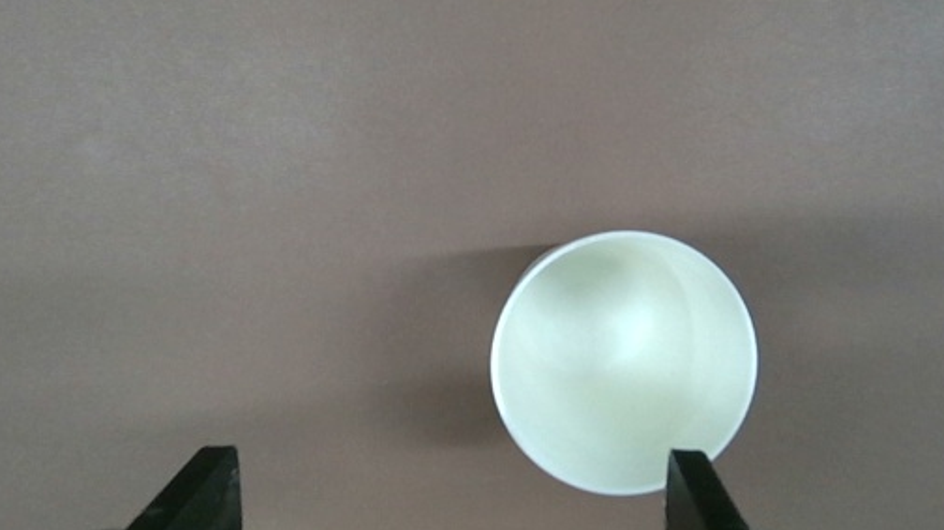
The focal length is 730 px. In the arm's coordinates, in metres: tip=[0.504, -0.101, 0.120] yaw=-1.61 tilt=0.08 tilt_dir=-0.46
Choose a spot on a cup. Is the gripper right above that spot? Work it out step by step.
Cup: at (624, 339)
Where the gripper would land: (464, 366)
Error right in the image ≈ 0.064 m
Error up in the image ≈ 0.010 m
Image right, in the arm's axes = (cos(yaw), sin(yaw)) = (cos(-1.61), sin(-1.61)) = (-0.039, -0.999)
Image up, in the arm's axes = (-sin(yaw), cos(yaw)) = (0.999, -0.039)
Move = error right × image right + error up × image up = 0.064 × (-0.039, -0.999) + 0.010 × (0.999, -0.039) = (0.007, -0.064) m
Goal = tip + move = (0.504, -0.101) + (0.007, -0.064) = (0.511, -0.165) m
Length of the move = √(0.007² + (-0.064)²) = 0.064 m
Lined up (within 0.02 m)? 0.064 ≥ 0.02, so no
